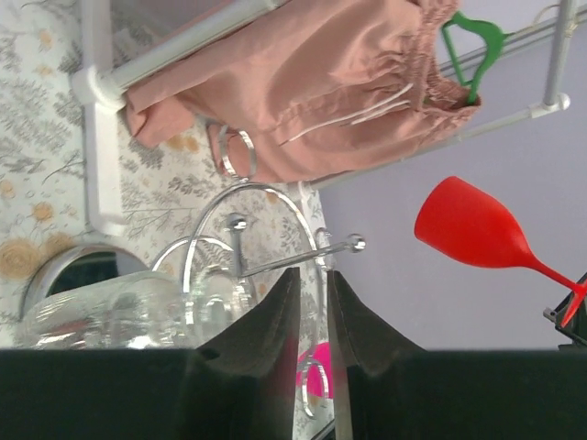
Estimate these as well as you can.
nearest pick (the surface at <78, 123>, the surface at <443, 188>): the surface at <443, 188>
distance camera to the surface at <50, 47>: 0.469 m
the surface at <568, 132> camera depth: 0.827 m
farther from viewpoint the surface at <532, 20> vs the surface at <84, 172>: the surface at <532, 20>
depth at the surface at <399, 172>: 1.007 m
